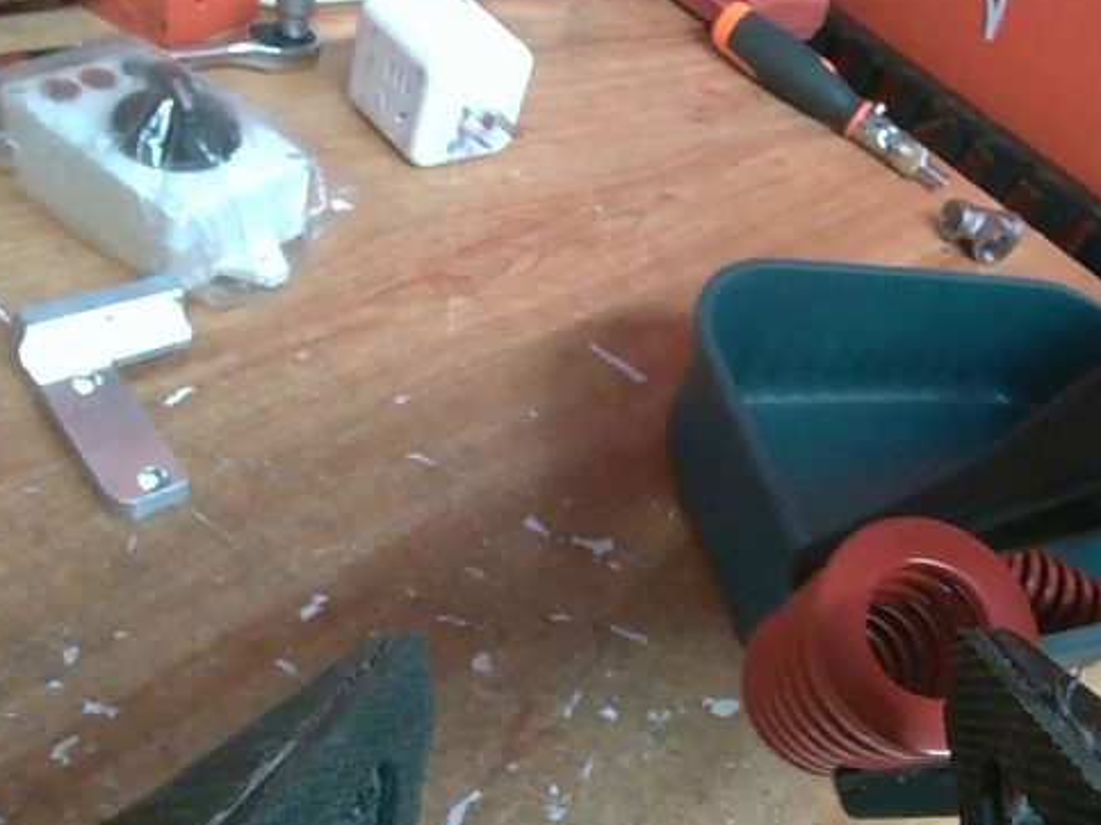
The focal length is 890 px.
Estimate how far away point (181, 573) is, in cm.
24.0
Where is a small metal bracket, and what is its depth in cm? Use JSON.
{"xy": [76, 342], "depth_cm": 26.0}
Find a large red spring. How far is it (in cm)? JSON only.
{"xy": [844, 678], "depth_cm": 10.7}
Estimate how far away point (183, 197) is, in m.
0.281
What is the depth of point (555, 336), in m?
0.360
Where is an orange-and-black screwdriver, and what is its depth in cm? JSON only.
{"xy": [760, 46], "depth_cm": 59.0}
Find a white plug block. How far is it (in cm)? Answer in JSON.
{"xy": [441, 74], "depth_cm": 37.0}
